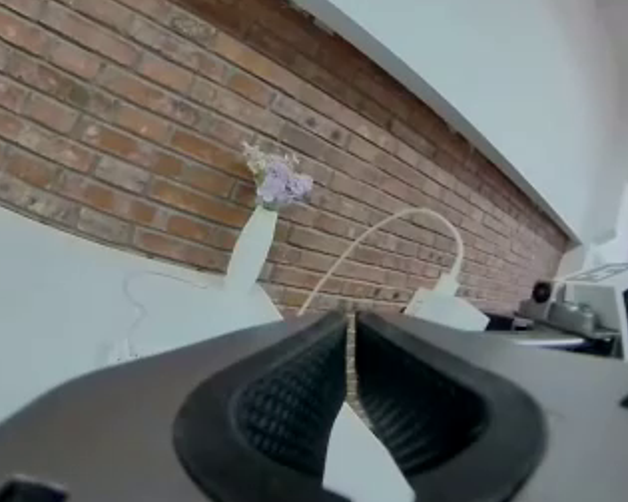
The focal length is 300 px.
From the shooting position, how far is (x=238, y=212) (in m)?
0.743

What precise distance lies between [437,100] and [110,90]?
855mm

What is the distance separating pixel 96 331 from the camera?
1.363ft

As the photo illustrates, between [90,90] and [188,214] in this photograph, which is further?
[188,214]

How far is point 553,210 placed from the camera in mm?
1427

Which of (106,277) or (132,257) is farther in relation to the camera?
(132,257)

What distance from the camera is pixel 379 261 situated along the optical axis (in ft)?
3.408

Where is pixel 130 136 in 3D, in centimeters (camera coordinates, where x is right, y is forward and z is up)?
(-39.7, 56.5, 22.0)

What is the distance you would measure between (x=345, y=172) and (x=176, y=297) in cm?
54.4

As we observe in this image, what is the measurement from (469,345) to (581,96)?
2.167 meters

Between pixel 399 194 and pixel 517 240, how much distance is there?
1.080m

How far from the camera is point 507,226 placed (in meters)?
1.441

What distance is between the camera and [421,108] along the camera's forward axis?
0.884m

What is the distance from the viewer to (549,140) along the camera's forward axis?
115.8 cm

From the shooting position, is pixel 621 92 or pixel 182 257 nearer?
pixel 182 257

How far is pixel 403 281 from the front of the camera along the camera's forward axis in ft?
3.742

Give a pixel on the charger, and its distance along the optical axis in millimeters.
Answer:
(447, 307), 198 millimeters

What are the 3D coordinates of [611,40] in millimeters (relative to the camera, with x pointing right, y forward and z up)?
(2510, 1384, 1589)
